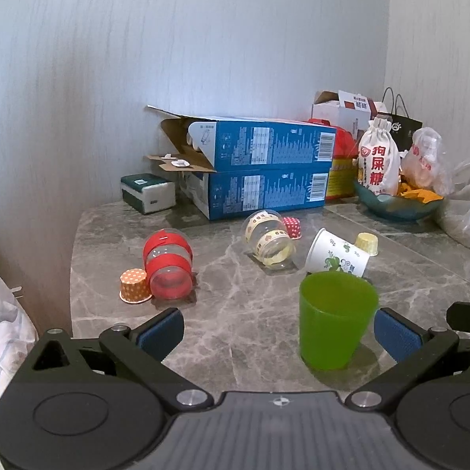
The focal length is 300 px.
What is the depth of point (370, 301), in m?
0.261
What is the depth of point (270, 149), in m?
0.593
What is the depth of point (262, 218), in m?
0.456
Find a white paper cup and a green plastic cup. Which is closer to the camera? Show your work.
White paper cup: at (329, 252), depth ≈ 40.2 cm
Green plastic cup: at (338, 304), depth ≈ 28.2 cm
Depths: 28.2 < 40.2
Closer: green plastic cup
